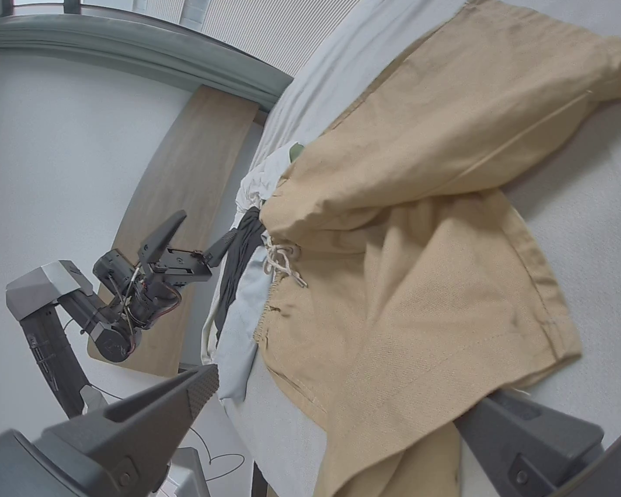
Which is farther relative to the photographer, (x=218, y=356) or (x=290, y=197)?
(x=218, y=356)

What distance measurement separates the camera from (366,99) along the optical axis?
0.942 feet

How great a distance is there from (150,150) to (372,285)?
1286 millimetres

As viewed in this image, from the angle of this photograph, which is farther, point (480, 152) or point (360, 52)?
point (360, 52)

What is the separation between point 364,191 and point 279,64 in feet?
4.484

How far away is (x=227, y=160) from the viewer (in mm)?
1085

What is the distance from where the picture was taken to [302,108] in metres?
0.558

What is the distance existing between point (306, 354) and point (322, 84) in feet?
1.975

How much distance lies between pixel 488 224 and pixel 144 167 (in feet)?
4.235

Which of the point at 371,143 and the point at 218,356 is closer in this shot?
the point at 371,143

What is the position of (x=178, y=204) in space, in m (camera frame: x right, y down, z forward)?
(-0.595, -0.200, 0.933)

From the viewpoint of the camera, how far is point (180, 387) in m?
0.063

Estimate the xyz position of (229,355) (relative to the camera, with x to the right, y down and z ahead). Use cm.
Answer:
(-16.7, 21.5, 41.9)

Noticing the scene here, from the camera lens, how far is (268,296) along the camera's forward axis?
1.176 feet

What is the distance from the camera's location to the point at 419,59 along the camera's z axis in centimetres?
20.2

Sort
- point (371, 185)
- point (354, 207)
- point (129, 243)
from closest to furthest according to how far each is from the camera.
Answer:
point (371, 185) < point (354, 207) < point (129, 243)

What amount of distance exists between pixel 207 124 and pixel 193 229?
59.9 cm

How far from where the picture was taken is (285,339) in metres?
0.276

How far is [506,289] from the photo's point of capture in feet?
0.311

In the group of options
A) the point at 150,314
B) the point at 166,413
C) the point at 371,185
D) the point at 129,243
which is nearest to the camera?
the point at 166,413

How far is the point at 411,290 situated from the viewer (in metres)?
0.116

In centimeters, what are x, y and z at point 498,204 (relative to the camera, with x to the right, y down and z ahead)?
(11.1, -2.7, 10.8)

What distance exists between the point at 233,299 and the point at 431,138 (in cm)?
48.5
